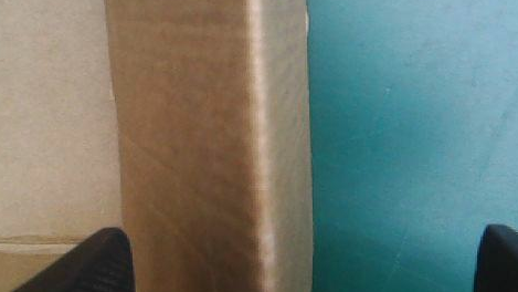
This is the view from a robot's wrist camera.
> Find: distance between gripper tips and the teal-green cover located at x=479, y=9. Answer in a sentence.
Measured from the fingertips, the teal-green cover is 0.113 m away.
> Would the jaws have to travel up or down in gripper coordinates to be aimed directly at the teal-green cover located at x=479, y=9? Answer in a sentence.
For pointing at the teal-green cover located at x=479, y=9, the required vertical shift in the tool frame is up.
